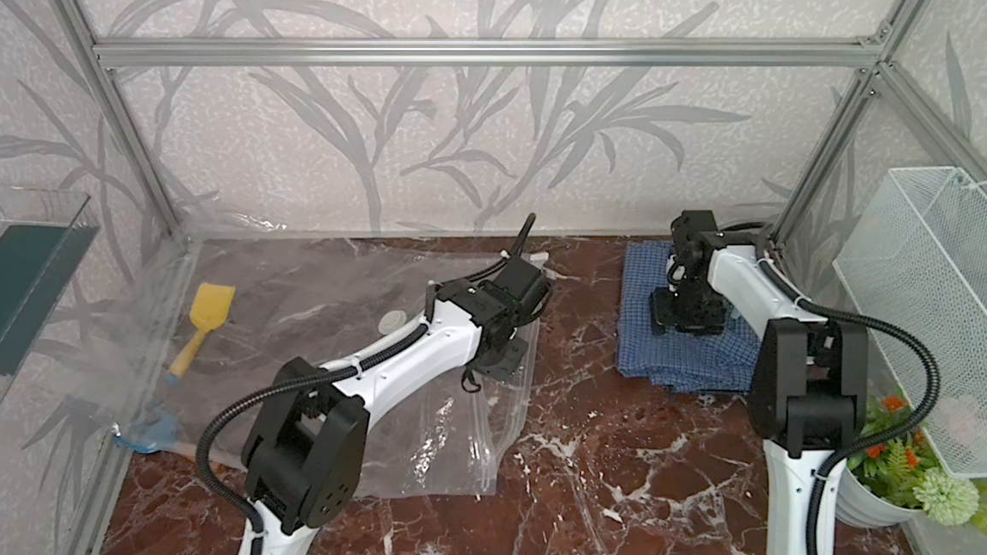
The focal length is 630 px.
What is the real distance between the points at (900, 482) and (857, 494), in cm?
5.2
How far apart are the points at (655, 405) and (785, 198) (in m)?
0.517
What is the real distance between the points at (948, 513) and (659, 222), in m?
0.674
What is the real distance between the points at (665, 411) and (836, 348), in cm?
36.7
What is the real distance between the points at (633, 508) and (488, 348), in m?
0.377
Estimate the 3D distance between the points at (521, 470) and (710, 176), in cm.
65.2
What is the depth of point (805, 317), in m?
0.641
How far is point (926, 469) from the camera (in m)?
0.772
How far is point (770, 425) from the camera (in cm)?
63.2
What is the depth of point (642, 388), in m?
1.013
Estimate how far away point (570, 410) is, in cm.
99.7
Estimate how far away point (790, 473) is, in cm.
63.3
